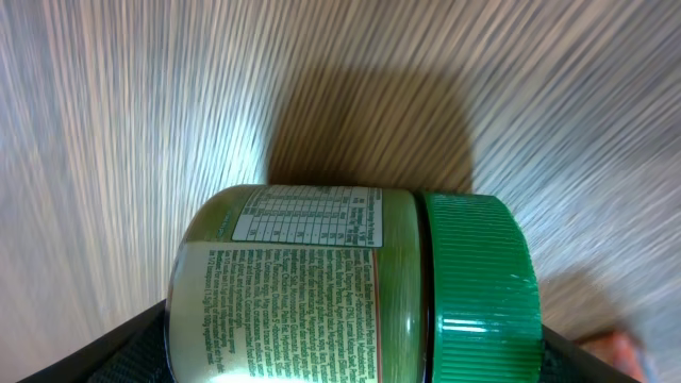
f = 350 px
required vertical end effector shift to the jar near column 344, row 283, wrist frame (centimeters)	up 2.1
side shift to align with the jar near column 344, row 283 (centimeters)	right 0.2
